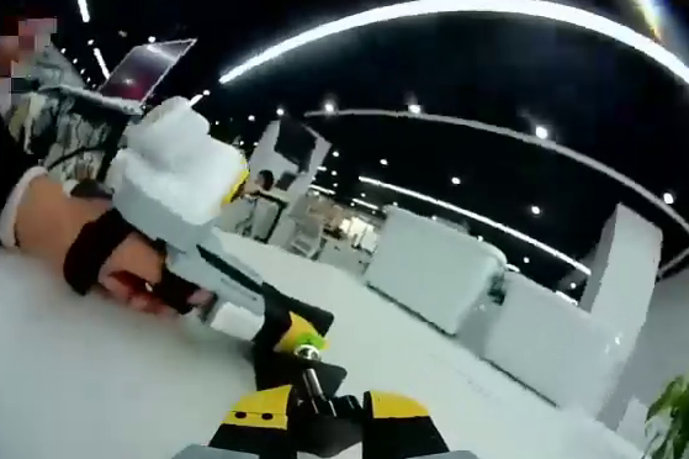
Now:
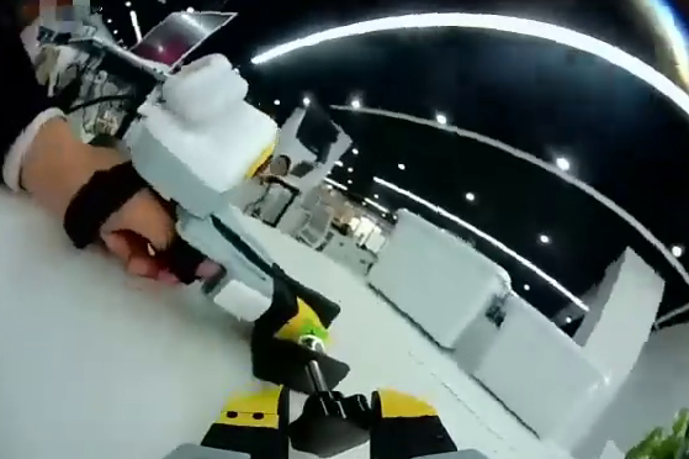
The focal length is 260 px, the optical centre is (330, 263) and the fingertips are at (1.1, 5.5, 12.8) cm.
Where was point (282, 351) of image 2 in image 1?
[282, 362]
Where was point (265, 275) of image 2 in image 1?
[256, 295]
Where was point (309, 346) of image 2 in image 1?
[306, 355]
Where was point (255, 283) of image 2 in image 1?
[247, 304]
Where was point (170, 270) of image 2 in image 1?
[166, 303]
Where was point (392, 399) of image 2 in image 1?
[384, 400]
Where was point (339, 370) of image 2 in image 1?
[336, 375]
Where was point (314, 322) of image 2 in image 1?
[311, 332]
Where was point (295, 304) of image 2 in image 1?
[288, 318]
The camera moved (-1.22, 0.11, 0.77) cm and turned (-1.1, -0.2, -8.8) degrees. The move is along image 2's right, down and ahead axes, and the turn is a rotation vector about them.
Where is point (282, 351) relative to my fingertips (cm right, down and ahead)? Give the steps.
Match in image 1: (282, 362)
Lens distortion: too large to triangulate
Depth ≈ 14.0 cm
Right of the camera ≈ -2.7 cm
Down from the camera ≈ 5.0 cm
Offset = (right, down, depth) - fingertips = (-2.7, 5.0, 14.0) - (1.1, 5.5, 12.8) = (-3.8, -0.5, 1.2) cm
Between the fingers? maybe
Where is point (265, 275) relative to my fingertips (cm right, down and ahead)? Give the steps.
Match in image 1: (256, 295)
Lens distortion: too large to triangulate
Depth ≈ 15.1 cm
Right of the camera = (x - centre x) × depth / focal length = (265 - 330) × 15.1 / 260 = -3.8 cm
Down from the camera = (y - centre y) × depth / focal length = (275 - 263) × 15.1 / 260 = 0.7 cm
Offset = (right, down, depth) - fingertips = (-3.8, 0.7, 15.1) - (1.1, 5.5, 12.8) = (-4.9, -4.8, 2.3) cm
Between the fingers? no
